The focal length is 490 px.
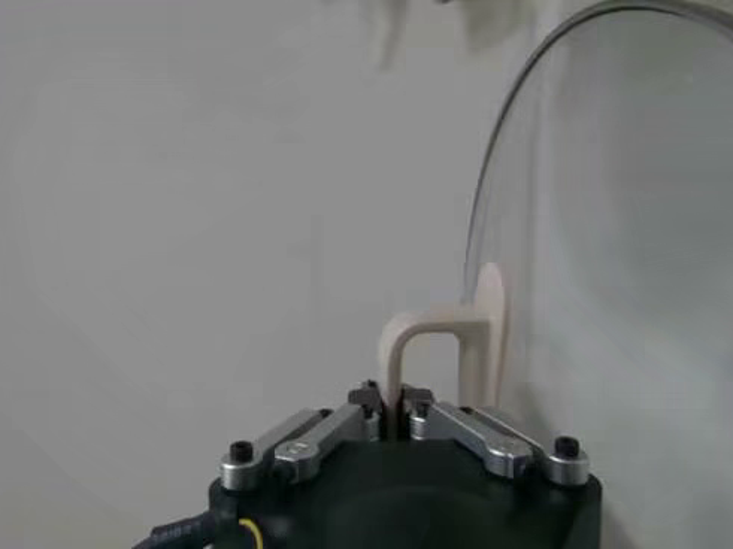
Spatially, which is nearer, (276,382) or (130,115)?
(130,115)

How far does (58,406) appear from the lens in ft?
2.088

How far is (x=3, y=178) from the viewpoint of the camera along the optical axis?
0.573 meters

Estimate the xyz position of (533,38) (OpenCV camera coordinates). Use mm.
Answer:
(187, -265, 549)

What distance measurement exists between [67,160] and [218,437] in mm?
390

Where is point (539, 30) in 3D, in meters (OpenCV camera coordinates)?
(0.190, -0.268, 0.539)

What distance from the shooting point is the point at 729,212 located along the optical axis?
0.912ft

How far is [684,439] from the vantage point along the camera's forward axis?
32.8cm

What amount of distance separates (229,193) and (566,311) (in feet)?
1.305

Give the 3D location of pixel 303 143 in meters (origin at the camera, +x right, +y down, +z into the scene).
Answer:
(-0.072, -0.150, 0.565)

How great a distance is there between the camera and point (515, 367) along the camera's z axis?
2.198ft

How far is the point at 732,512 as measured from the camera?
0.287m

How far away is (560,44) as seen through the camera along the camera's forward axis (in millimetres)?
484

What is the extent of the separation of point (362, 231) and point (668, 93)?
0.343 m

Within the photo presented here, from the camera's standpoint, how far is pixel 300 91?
0.551 metres

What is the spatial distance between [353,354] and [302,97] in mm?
314

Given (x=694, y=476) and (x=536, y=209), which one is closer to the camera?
(x=694, y=476)

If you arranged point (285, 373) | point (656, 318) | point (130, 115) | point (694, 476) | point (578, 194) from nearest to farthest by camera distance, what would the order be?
point (694, 476) → point (656, 318) → point (578, 194) → point (130, 115) → point (285, 373)

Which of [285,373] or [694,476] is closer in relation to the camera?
[694,476]

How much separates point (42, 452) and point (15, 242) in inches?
11.32

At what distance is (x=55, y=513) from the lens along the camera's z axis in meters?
0.672

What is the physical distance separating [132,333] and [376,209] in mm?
344

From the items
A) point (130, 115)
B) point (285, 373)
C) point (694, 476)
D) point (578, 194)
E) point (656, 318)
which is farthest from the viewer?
point (285, 373)
